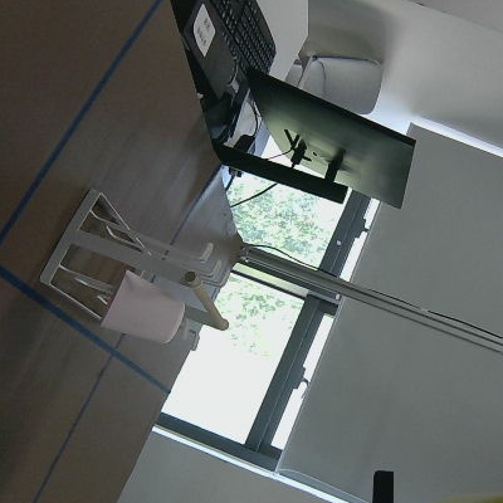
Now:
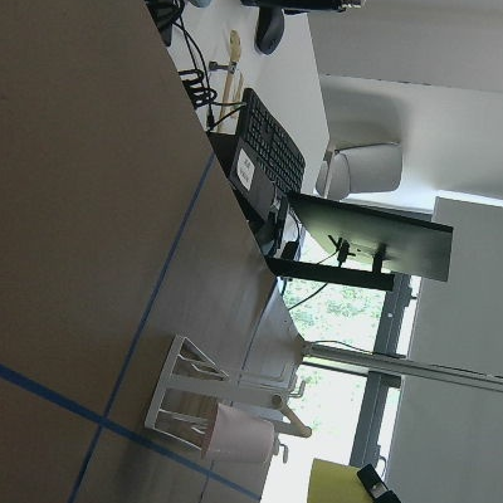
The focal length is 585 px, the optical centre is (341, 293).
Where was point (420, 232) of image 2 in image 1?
[381, 140]
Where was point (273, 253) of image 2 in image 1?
[223, 139]
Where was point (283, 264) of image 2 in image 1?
[232, 154]
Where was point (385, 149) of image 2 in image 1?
[366, 66]
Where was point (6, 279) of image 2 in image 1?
out of view
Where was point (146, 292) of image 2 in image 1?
[59, 127]
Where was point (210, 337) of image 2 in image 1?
[134, 205]
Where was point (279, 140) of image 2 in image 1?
[251, 15]
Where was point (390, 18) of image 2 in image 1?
out of view
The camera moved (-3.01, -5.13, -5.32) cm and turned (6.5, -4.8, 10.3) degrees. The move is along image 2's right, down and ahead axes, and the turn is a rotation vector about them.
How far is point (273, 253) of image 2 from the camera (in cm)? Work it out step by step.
In image 1: (223, 139)
Lens distortion: small
Without the rotation = (223, 139) rotated by (-6.5, 4.8, -10.3) degrees = (256, 228)
Shift in y = 228 - 253 = -25 px
Pixels from centre = 228 - 293 = -65 px
Depth = (focal length * move down - pixels from centre * move ahead) / shift = (585 * (-5.13) - (-65) * (-5.32)) / (-25) = (-3001.05 - 345.8) / (-25) = -3346.85 / (-25) = 133.9 cm
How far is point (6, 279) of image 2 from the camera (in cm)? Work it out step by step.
In image 1: out of view, so can't triangulate
Depth by eye: about 49.6 cm
